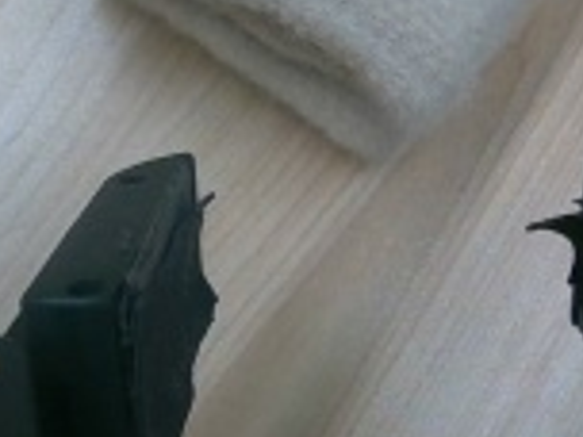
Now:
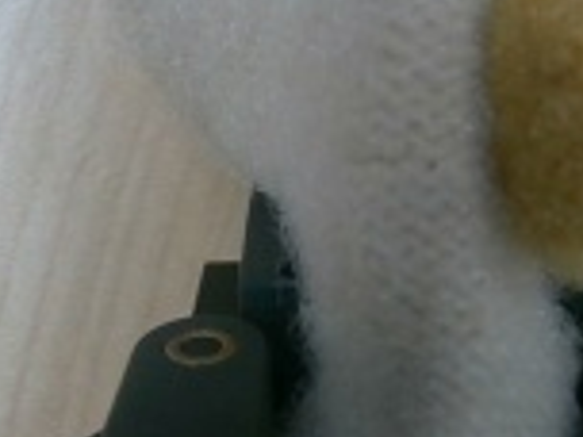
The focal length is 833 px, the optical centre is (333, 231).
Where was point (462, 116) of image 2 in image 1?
out of view
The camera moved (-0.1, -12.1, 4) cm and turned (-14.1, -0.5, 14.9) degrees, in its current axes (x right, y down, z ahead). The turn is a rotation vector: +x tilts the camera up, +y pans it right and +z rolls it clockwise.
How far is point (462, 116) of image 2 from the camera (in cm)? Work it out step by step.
Match in image 1: out of view, so can't triangulate
Estimated depth ≈ 7.1 cm
